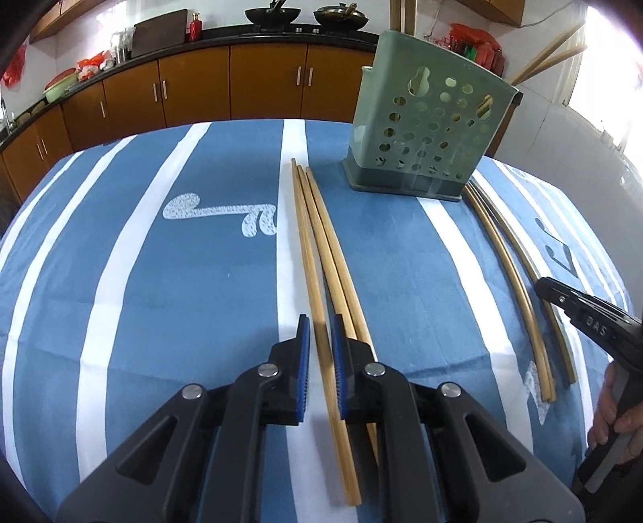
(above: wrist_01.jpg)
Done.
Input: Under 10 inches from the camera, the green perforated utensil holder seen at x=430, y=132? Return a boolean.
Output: True
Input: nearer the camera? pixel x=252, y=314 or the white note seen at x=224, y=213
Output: That would be pixel x=252, y=314.
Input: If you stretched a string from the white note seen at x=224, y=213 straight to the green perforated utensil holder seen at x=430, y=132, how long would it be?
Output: Close to 7.0 inches.
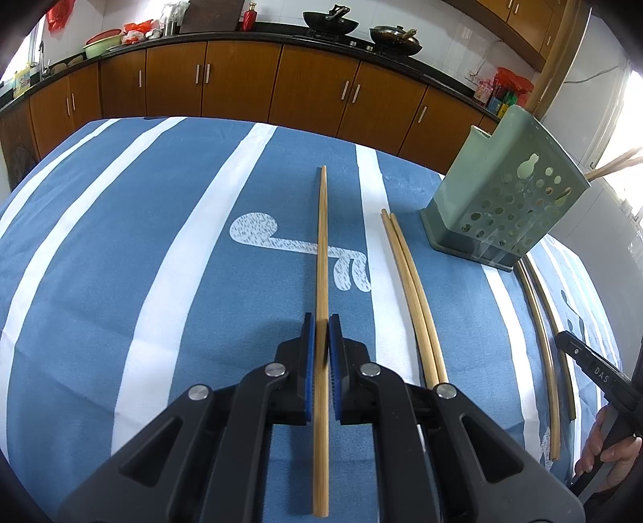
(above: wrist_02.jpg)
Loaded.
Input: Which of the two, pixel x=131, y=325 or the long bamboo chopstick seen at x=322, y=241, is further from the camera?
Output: The long bamboo chopstick seen at x=322, y=241 is further.
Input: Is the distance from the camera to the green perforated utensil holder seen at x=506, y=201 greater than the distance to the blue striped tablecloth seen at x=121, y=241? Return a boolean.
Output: True
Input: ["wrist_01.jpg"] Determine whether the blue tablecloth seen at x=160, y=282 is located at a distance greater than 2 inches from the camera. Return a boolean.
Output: True
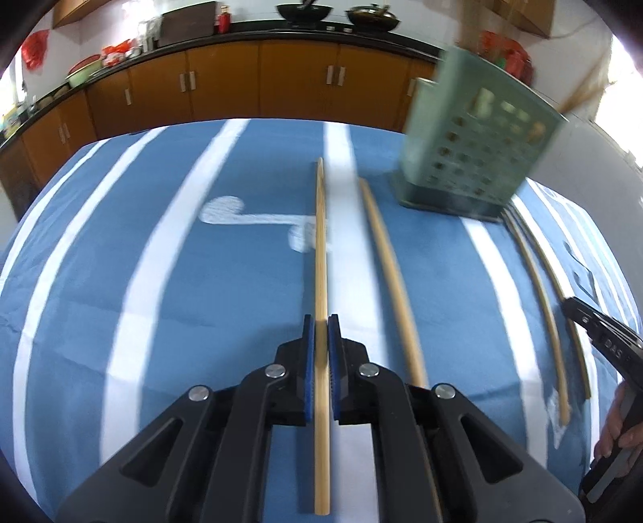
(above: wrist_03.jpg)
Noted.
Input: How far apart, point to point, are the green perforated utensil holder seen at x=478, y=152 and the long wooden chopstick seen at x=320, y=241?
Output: Roughly 5.8 inches in a straight line.
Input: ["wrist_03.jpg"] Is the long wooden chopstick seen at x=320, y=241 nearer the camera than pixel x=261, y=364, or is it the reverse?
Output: Looks like pixel x=261, y=364.
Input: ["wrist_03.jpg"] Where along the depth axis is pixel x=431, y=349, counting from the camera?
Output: I'd estimate 5.1 inches.
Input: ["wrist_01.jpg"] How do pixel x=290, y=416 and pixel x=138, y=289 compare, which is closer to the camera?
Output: That would be pixel x=290, y=416.
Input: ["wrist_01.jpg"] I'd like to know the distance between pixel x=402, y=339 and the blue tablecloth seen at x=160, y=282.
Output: Straight line: 6.0 inches.
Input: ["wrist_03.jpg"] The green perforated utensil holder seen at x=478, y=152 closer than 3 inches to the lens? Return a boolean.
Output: False
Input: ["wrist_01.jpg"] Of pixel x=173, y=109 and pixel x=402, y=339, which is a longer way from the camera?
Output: Pixel x=173, y=109 is further.
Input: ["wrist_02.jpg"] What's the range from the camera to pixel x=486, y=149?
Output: Looks like 5.5 inches.
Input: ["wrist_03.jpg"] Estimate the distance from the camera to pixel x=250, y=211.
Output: Estimated at 7.1 inches.
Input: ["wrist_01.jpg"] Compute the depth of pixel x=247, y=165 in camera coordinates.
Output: 8.7 inches from the camera.
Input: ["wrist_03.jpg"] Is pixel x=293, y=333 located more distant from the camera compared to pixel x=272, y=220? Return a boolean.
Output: False
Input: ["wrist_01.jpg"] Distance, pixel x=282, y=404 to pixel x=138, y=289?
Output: Approximately 5.0 inches.
